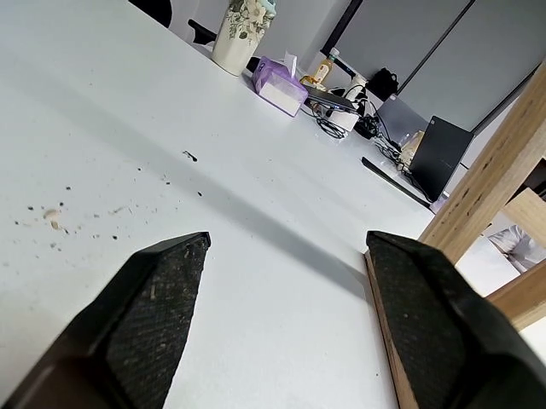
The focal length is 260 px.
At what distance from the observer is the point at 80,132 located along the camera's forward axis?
6.68 inches

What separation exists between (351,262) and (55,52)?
32.2 cm

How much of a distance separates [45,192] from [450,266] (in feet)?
0.565

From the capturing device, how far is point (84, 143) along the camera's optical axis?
165 millimetres

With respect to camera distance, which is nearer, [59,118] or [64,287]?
[64,287]

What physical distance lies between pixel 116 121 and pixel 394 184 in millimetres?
663

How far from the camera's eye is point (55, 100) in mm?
177

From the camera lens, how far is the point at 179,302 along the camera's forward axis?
7.6 centimetres

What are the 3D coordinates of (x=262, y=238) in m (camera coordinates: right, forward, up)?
(-0.016, 0.201, -0.013)

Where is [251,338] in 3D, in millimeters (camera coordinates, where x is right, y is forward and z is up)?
(-16, 135, -61)

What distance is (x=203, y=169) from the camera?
0.732 ft

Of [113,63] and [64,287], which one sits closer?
[64,287]

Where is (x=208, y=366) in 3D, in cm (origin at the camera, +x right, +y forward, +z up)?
(-3.2, 11.3, -6.3)

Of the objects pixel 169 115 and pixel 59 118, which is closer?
pixel 59 118

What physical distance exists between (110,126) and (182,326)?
0.181 metres

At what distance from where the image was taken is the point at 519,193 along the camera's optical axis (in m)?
0.203

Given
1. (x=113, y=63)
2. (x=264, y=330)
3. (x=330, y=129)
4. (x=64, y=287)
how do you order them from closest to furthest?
(x=64, y=287) → (x=264, y=330) → (x=113, y=63) → (x=330, y=129)

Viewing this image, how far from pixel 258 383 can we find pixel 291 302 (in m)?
0.056

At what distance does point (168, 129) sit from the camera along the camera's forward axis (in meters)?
0.235

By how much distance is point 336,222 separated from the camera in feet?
0.992

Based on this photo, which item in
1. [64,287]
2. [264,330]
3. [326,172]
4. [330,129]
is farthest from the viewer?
[330,129]

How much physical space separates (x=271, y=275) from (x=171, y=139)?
5.91 inches

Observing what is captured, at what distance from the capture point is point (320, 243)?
0.247m
